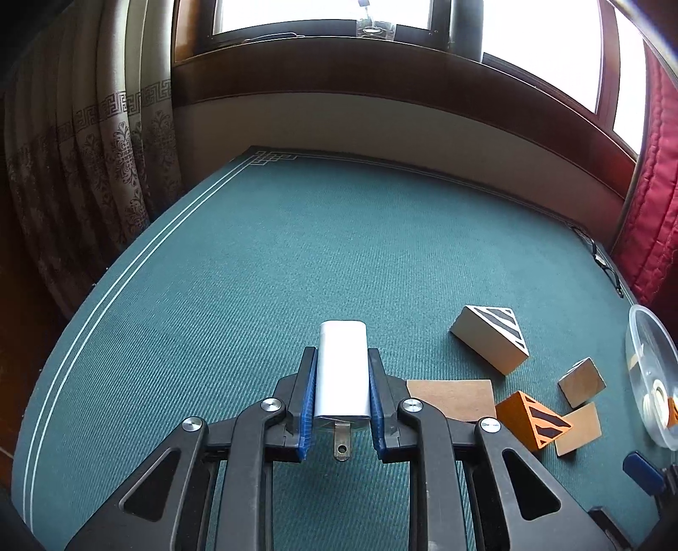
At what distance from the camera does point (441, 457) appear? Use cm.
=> Point (441, 457) sits about 5.4 centimetres away.
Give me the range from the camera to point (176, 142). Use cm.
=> Approximately 45.6 centimetres.
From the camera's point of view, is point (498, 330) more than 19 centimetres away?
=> Nope
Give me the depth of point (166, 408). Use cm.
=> About 12.4 centimetres from the camera.
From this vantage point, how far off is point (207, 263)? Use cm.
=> Close to 21.7 centimetres.
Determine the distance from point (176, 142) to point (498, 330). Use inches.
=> The distance is about 27.1 inches.
